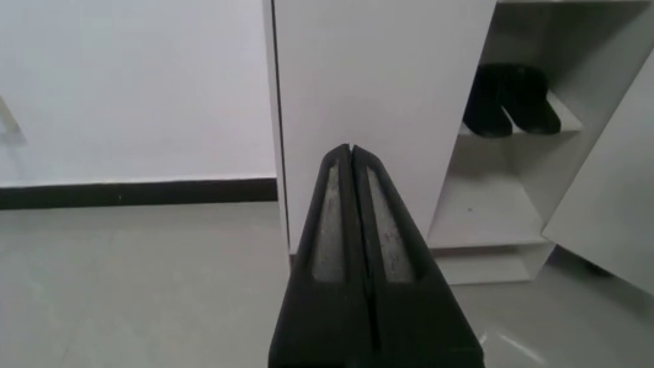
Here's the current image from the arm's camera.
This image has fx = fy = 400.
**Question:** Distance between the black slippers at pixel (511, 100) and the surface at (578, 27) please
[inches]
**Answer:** About 5.3 in.

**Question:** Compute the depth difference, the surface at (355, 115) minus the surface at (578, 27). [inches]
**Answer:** About -4.9 in.

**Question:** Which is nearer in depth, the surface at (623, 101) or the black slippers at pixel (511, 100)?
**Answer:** The surface at (623, 101).

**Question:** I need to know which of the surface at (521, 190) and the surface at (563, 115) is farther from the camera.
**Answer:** The surface at (521, 190).

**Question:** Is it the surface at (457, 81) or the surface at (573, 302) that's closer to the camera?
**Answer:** The surface at (457, 81).

